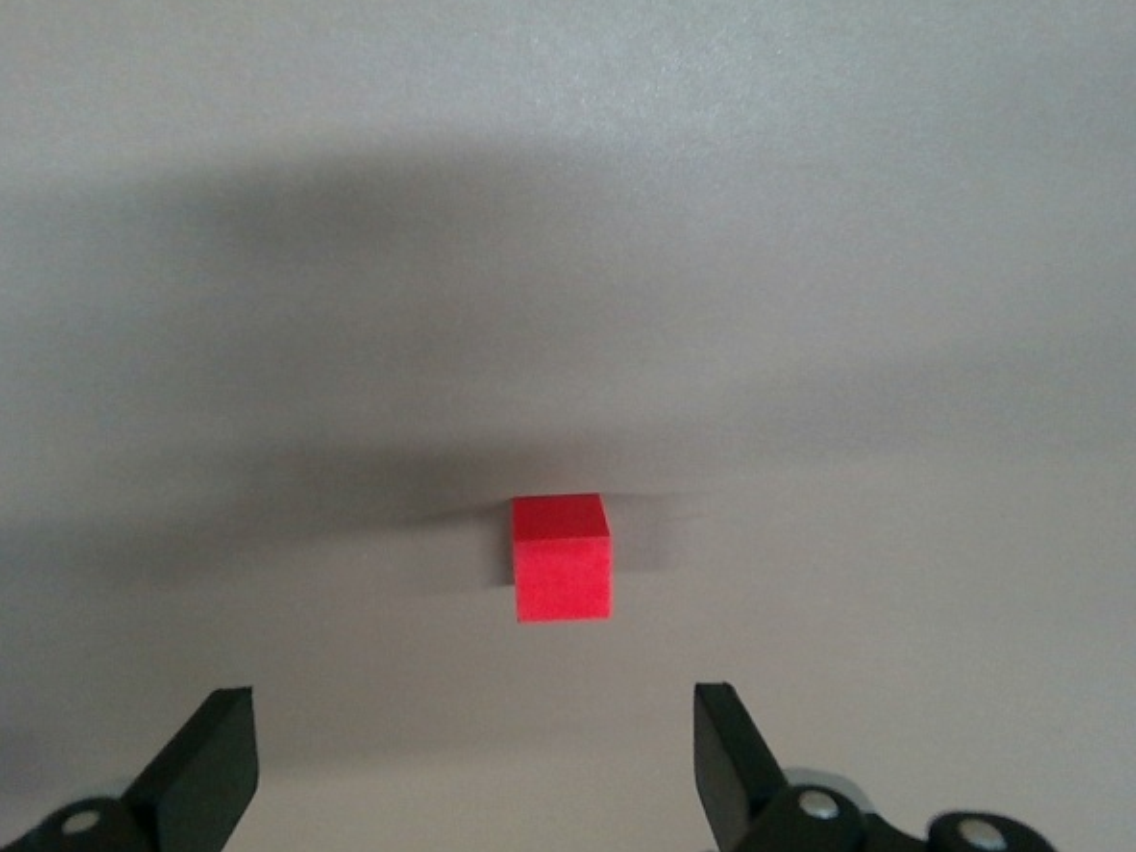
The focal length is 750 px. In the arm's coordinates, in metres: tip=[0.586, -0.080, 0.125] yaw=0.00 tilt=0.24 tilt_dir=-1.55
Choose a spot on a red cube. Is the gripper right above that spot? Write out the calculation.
Red cube: pixel (564, 554)
Spot straight below the gripper: (491, 464)
Gap right in the picture ~ 0.026 m
Gap up in the picture ~ -0.021 m
Picture right, in the arm's axes = (cos(yaw), sin(yaw)) = (cos(0.00), sin(0.00)) = (1.000, 0.000)
Picture up, in the arm's axes = (-sin(yaw), cos(yaw)) = (0.000, 1.000)
Move = gap right * picture right + gap up * picture up = 0.026 * (1.000, 0.000) + (-0.021) * (0.000, 1.000) = (0.026, -0.021) m
New position = tip + move = (0.586, -0.080) + (0.026, -0.021) = (0.612, -0.101) m
Distance to move = sqrt(0.026**2 + (-0.021)**2) = 0.033 m
Lined up (within 0.02 m)? 0.033 >= 0.02, so no
